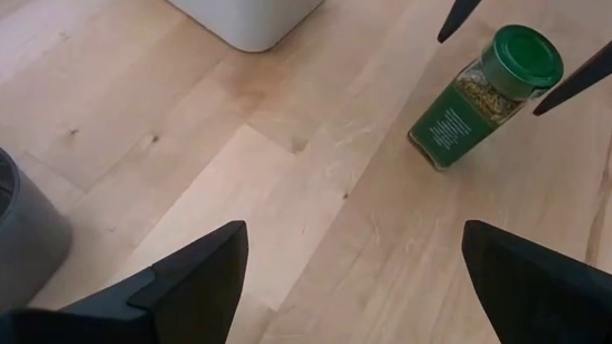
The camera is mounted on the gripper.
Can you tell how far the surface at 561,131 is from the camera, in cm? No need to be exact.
33 cm

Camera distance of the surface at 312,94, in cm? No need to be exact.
29 cm

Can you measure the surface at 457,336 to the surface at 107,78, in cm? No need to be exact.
30 cm

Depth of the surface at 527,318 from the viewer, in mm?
75 mm

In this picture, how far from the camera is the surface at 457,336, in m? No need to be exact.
0.23 m

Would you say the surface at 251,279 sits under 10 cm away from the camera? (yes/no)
No

